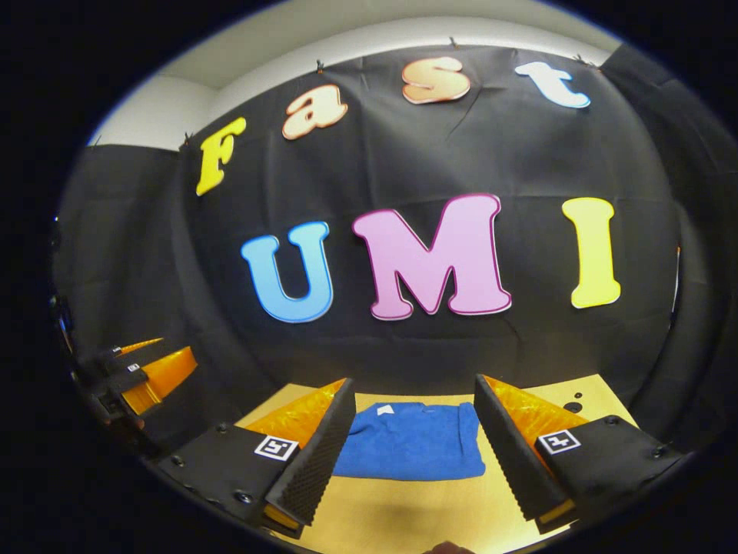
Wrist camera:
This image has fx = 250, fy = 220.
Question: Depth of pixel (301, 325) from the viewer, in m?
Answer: The camera is 0.731 metres from pixel (301, 325).

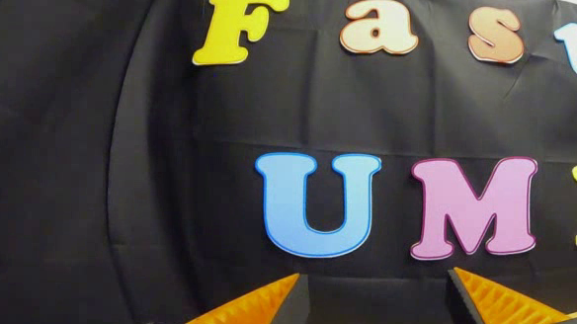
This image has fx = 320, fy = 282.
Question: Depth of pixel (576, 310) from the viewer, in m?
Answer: The camera is 0.571 metres from pixel (576, 310).

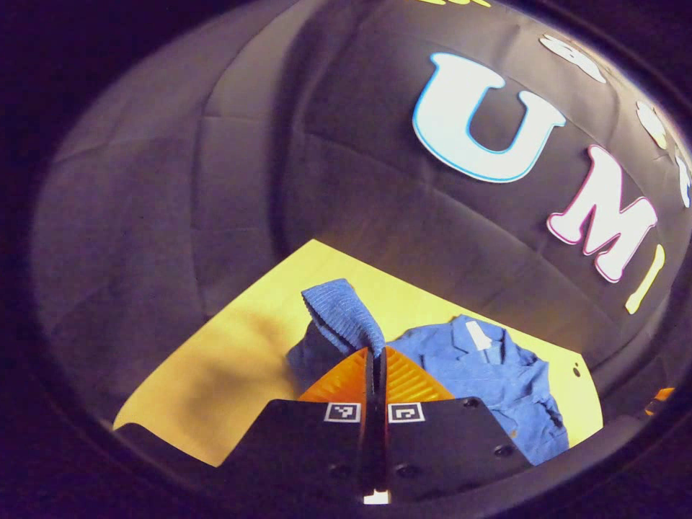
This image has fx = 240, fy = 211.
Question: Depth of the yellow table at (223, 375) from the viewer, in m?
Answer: The camera is 0.228 metres from the yellow table at (223, 375).

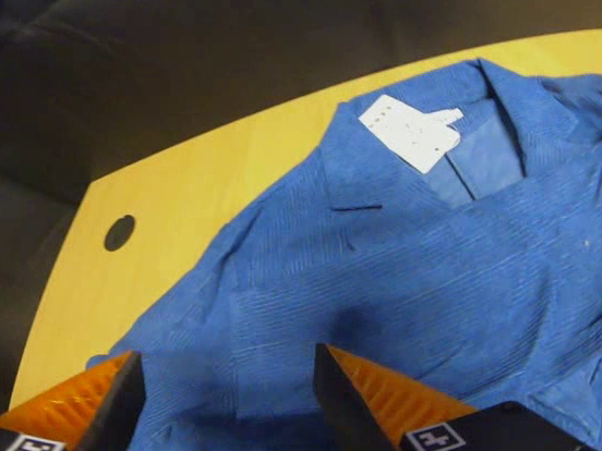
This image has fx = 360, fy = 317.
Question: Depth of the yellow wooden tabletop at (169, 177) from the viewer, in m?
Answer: The camera is 0.407 metres from the yellow wooden tabletop at (169, 177).

